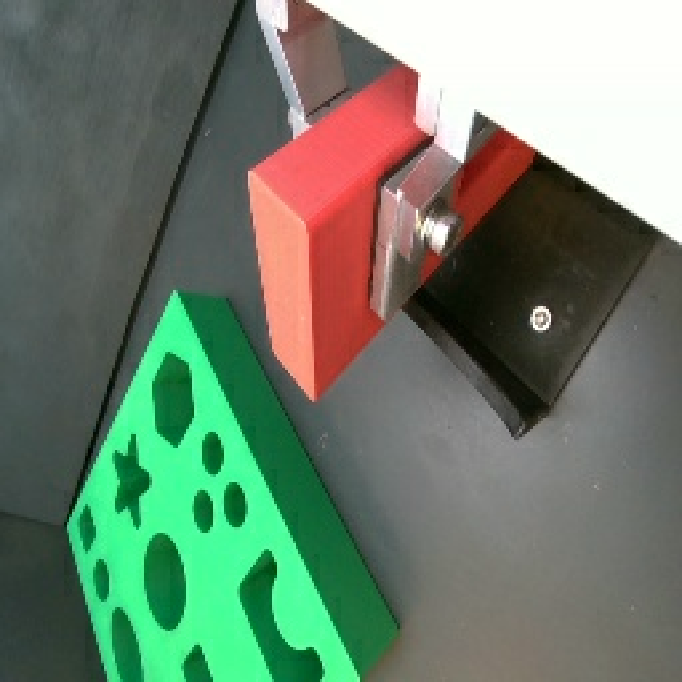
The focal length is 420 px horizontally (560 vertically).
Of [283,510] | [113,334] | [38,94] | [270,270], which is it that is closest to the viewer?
[270,270]

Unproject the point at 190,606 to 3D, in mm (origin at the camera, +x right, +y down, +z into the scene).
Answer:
(-100, 138, 290)

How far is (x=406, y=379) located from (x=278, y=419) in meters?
0.096

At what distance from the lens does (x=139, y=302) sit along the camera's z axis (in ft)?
1.375

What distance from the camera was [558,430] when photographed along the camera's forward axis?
211 mm

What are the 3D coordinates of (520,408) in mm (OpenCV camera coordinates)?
(74, 19, 163)

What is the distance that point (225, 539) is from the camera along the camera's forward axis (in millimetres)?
272

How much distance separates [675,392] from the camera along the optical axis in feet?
0.608

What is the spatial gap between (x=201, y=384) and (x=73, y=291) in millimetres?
205

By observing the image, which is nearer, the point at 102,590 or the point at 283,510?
the point at 283,510

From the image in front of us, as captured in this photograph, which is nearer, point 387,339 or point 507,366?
point 507,366

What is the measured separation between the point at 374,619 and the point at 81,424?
366 mm

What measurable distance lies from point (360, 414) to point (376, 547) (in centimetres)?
6.4

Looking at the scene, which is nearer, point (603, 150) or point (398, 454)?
point (603, 150)

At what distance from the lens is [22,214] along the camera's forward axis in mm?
372

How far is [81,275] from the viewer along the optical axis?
398mm

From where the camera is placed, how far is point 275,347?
0.150 m

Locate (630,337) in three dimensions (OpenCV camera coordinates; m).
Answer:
(0.140, -0.002, 0.195)

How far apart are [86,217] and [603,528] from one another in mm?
430

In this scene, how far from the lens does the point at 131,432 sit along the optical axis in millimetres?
336

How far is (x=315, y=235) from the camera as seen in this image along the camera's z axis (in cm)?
10.6

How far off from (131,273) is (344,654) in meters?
0.325

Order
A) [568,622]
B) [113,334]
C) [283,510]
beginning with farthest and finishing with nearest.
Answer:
[113,334], [283,510], [568,622]
